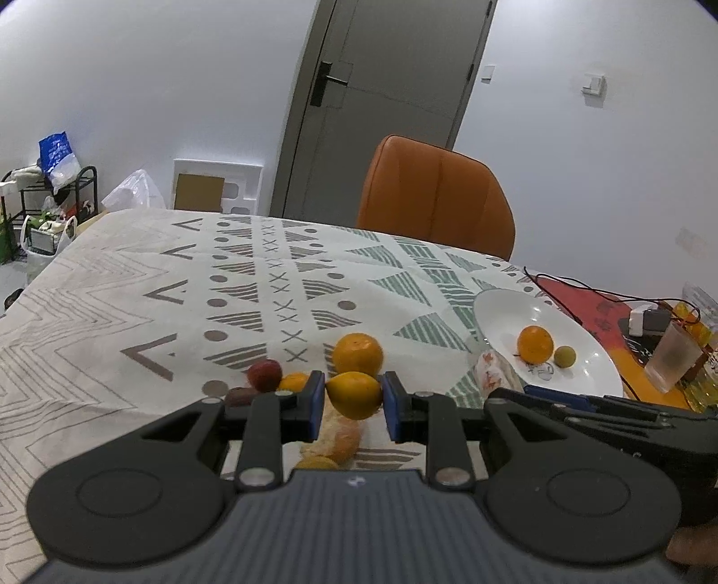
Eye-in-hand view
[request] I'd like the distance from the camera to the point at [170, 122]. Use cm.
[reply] 124.3
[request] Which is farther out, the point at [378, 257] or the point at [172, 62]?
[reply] point at [172, 62]
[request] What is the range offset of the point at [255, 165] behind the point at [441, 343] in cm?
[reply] 115.5
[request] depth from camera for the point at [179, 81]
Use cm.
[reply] 113.7
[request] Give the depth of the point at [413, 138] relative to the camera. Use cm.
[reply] 156.8
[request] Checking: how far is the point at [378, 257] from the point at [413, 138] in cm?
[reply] 139.7
